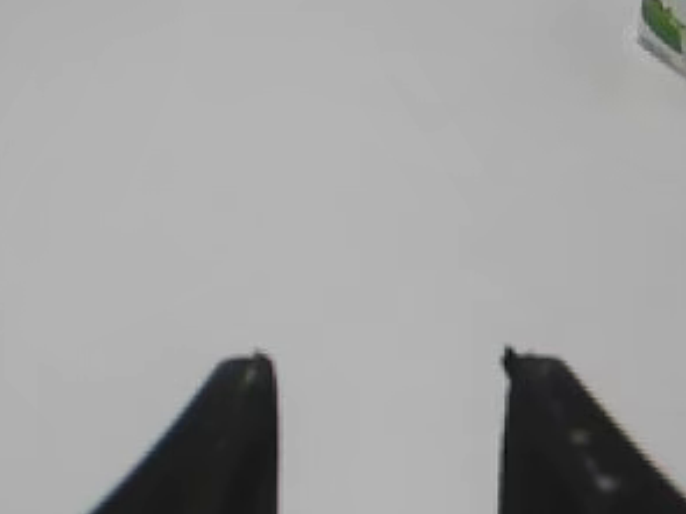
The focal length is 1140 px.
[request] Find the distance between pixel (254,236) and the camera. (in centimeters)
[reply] 44.6 cm
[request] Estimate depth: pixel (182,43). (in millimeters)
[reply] 519 mm
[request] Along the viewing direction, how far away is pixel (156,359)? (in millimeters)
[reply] 413 mm
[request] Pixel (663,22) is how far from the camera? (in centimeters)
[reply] 46.8 cm
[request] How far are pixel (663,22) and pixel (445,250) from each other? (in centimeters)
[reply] 13.9 cm
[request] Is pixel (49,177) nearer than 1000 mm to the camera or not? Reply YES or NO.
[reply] YES
